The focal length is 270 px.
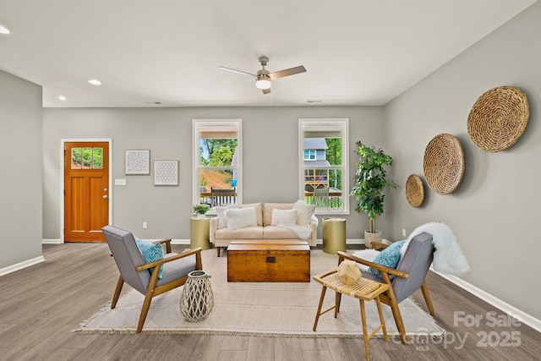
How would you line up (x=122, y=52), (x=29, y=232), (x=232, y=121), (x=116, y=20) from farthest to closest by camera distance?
(x=232, y=121) → (x=29, y=232) → (x=122, y=52) → (x=116, y=20)

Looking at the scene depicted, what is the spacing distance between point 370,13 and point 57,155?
6.18 meters

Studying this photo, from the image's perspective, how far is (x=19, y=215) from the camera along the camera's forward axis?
13.0ft

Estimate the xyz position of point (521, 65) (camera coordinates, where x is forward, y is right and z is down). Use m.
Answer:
(2.49, 2.31, -1.06)

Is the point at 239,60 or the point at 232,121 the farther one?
the point at 232,121

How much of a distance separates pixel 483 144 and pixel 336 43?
189 cm

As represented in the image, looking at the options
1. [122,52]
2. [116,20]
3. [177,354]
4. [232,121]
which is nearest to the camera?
[177,354]

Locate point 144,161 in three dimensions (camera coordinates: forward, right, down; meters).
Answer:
(5.52, -2.56, -0.40)

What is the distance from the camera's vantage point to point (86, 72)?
3795 millimetres

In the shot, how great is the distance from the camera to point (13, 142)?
391 cm

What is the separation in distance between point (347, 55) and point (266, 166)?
8.94 ft

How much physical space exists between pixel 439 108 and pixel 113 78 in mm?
4650

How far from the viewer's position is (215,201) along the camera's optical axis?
221 inches

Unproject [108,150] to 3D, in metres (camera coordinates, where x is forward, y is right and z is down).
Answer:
(5.52, -3.30, -0.60)

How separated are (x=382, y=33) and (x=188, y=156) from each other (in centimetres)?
406

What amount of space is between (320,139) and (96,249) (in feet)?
15.7

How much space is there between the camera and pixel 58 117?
5.53m

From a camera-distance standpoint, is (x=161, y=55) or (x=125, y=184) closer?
(x=161, y=55)

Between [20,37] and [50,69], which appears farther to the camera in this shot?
[50,69]

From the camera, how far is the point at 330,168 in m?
5.57

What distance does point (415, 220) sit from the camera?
4.30 m

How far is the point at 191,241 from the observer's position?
4.89 meters

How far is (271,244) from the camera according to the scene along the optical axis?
12.0 feet
